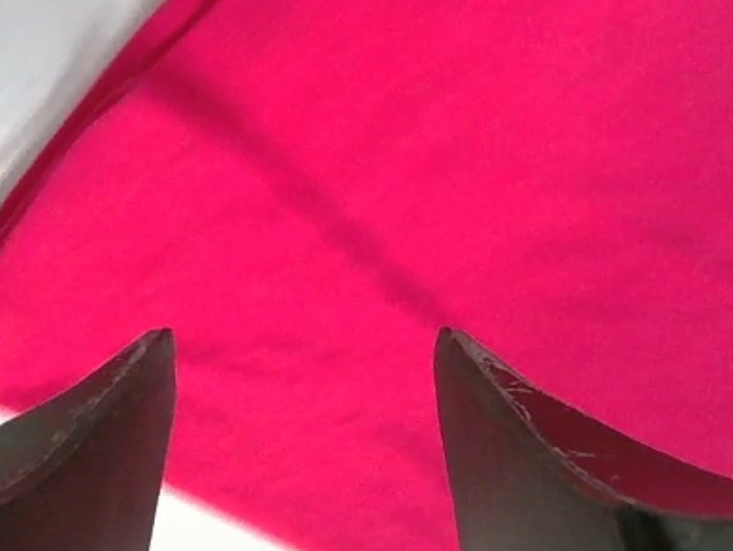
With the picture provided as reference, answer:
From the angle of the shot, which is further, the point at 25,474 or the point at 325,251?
the point at 325,251

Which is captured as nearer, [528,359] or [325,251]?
[325,251]

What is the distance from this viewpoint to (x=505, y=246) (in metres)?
0.244

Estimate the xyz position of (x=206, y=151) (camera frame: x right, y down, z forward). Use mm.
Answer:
(-42, -32, 185)

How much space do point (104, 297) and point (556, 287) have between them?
155mm

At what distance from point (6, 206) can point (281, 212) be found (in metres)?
0.072

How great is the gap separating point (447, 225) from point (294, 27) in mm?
81

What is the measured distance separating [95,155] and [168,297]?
0.144 feet

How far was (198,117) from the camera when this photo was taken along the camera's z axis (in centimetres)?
18.1

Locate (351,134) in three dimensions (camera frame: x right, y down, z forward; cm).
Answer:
(-0.5, -4.0, 20.3)

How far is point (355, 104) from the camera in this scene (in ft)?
0.653

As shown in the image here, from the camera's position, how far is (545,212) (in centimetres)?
24.4

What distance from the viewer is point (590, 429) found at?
3.69 inches

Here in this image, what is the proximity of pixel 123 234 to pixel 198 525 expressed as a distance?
0.111m

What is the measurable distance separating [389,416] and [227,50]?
0.135 metres

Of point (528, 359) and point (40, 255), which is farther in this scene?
point (528, 359)

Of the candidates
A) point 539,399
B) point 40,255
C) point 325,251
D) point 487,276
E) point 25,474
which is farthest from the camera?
point 487,276

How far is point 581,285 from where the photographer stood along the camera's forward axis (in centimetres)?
26.5

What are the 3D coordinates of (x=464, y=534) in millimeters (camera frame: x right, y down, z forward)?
(16, 44, 125)

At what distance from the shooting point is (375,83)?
20.0cm

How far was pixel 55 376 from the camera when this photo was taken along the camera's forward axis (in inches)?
7.57

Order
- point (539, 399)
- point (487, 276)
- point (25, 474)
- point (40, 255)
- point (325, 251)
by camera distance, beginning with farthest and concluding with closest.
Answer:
point (487, 276) > point (325, 251) > point (40, 255) > point (539, 399) > point (25, 474)

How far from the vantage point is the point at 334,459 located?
249mm
